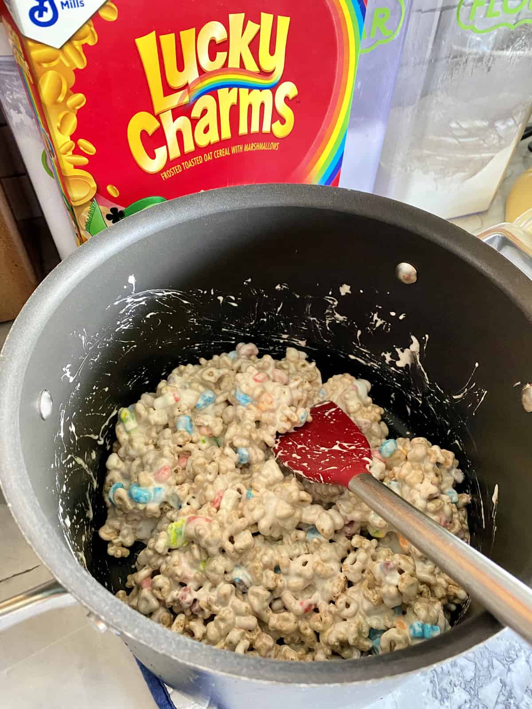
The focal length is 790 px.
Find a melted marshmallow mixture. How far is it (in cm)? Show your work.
Position in the image: (272, 516)
Endpoints: (116, 434), (451, 609)
Apparent size = √((451 − 116)² + (609 − 434)²) = 378 px
Real size ≈ 19.0 cm
Depth = focal length × real size ÷ apparent size = 790 × 19.0 ÷ 378 = 39.7 cm
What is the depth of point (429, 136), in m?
0.493
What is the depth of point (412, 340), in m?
0.427
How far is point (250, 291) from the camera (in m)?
0.436
